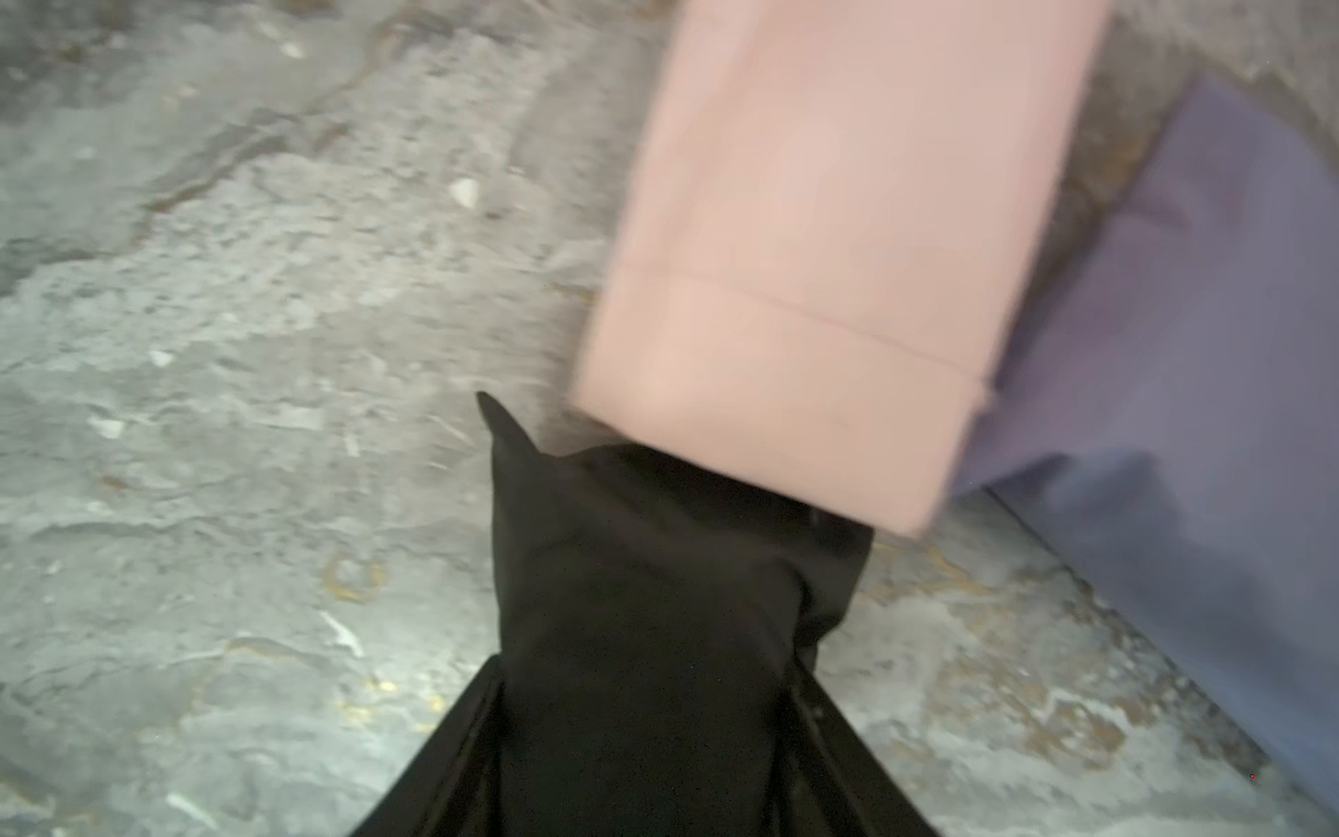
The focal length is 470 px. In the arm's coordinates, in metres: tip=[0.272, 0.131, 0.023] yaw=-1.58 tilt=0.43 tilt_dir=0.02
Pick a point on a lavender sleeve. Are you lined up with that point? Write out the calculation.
Lavender sleeve: pixel (1195, 363)
Where the gripper would land: (648, 638)
Offset right in the image ≈ 0.085 m
Offset up in the image ≈ 0.059 m
Image right, in the arm's axes = (cos(yaw), sin(yaw)) = (cos(-1.58), sin(-1.58)) = (-0.009, -1.000)
Image up, in the arm's axes = (-sin(yaw), cos(yaw)) = (1.000, -0.009)
Move = offset right × image right + offset up × image up = 0.085 × (-0.009, -1.000) + 0.059 × (1.000, -0.009) = (0.058, -0.086) m
Target = tip + move = (0.272, 0.131) + (0.058, -0.086) = (0.330, 0.045) m
Distance to move = √(0.058² + (-0.086)²) = 0.104 m
Lined up (within 0.02 m)? 0.104 ≥ 0.02, so no
